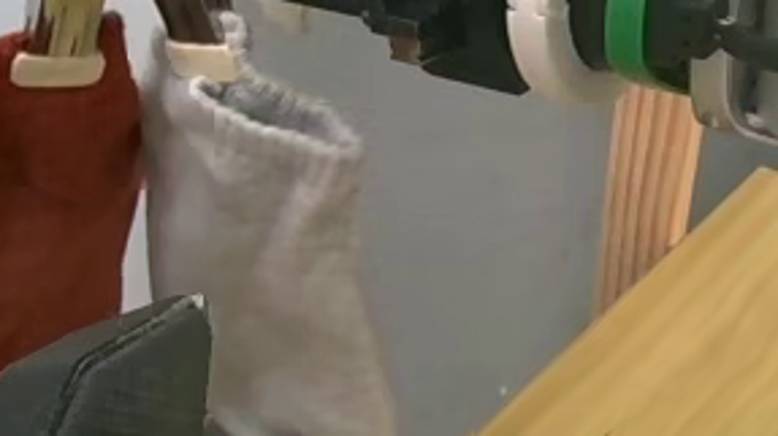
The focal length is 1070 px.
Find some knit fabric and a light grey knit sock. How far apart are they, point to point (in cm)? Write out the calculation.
Knit fabric: at (36, 166), depth ≈ 26.6 cm
Light grey knit sock: at (253, 163), depth ≈ 26.6 cm
Gap in the image plane ≈ 5.4 cm
Depth gap = 26.6 - 26.6 = 0.0 cm
Distance = √(gap in the image plane² + depth gap²) = √(5.4² + 0.0²) = 5.4 cm
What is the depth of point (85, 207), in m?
0.278
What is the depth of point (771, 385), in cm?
48.1
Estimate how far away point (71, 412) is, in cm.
7.6
